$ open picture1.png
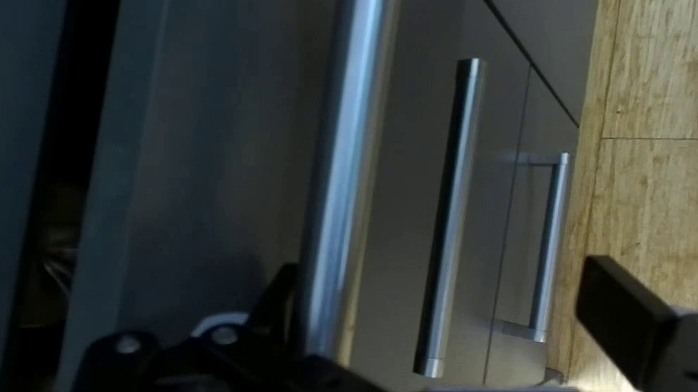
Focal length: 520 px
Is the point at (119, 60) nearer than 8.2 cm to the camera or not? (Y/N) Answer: N
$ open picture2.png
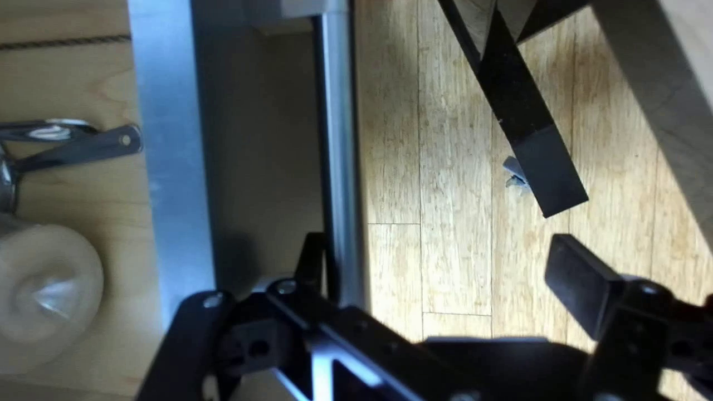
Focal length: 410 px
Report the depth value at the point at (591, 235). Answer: about 78.9 cm
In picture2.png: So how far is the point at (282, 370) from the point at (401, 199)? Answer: about 76.0 cm
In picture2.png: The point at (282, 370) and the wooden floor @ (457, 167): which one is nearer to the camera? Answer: the point at (282, 370)
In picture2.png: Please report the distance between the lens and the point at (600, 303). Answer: about 12.7 cm
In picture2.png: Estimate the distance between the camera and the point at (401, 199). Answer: about 86.4 cm
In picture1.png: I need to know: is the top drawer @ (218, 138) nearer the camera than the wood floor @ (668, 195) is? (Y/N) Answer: Y
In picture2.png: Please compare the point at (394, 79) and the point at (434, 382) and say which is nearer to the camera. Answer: the point at (434, 382)
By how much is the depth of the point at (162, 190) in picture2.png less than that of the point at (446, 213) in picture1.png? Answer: 15.5 cm
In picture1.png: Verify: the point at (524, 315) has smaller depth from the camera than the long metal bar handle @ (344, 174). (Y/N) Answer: N
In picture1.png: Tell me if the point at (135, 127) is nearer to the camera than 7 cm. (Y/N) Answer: N
